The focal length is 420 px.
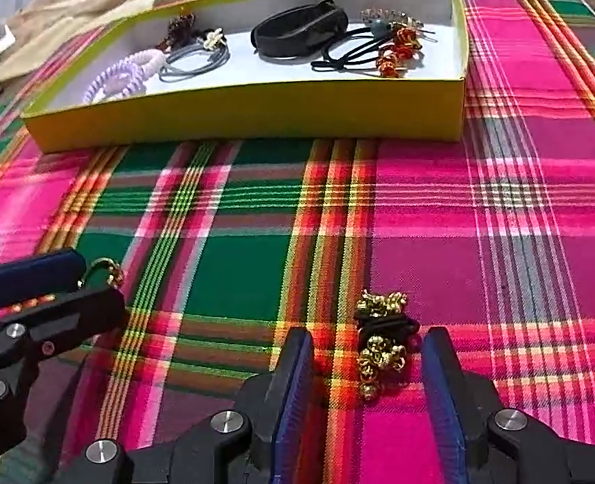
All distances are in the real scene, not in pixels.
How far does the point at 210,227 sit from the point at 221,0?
223mm

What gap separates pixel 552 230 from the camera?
0.139 metres

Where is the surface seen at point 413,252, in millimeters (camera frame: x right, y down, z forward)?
(42, 4, 148)

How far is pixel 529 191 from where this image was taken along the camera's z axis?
0.152 m

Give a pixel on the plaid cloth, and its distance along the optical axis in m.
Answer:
(505, 221), 0.147 m

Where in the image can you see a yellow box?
(244, 114)

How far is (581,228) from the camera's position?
13.6cm

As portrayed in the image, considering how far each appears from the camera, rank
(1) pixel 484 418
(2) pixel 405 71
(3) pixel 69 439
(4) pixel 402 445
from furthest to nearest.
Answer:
(2) pixel 405 71
(3) pixel 69 439
(4) pixel 402 445
(1) pixel 484 418

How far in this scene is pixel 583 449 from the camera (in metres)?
0.063

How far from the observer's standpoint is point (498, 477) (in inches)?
2.44

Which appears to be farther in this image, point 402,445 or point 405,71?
point 405,71

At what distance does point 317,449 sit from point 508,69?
221 mm

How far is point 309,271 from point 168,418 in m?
0.072

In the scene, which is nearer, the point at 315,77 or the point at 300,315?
the point at 300,315

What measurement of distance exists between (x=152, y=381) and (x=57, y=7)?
41.52 inches

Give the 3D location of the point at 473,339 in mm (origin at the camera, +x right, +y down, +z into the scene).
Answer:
(54, 31, 122)

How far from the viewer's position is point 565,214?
14.2 cm

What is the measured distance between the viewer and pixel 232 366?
136 mm

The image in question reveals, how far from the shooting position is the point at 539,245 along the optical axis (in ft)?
0.448

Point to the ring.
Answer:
(108,264)
